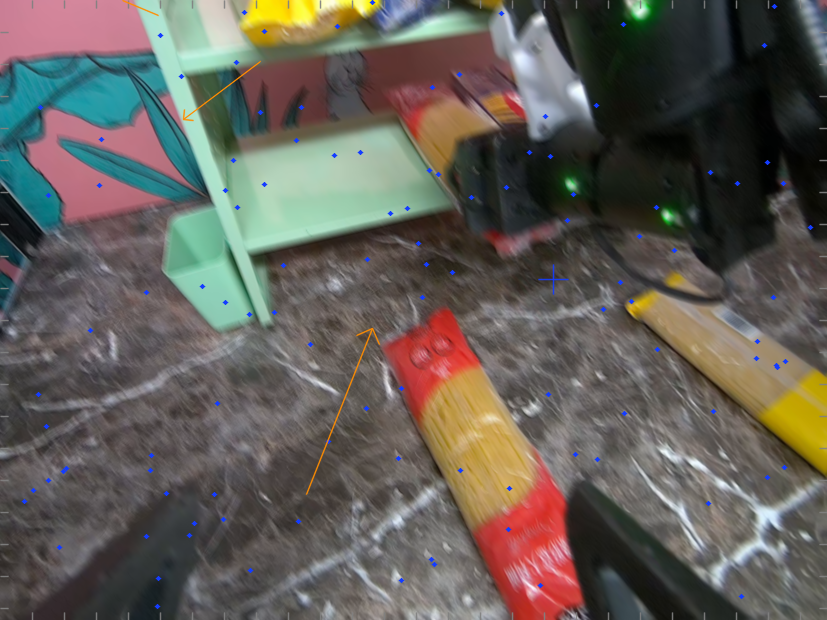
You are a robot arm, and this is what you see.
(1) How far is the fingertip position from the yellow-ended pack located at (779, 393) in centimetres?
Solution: The gap is 45.0 centimeters.
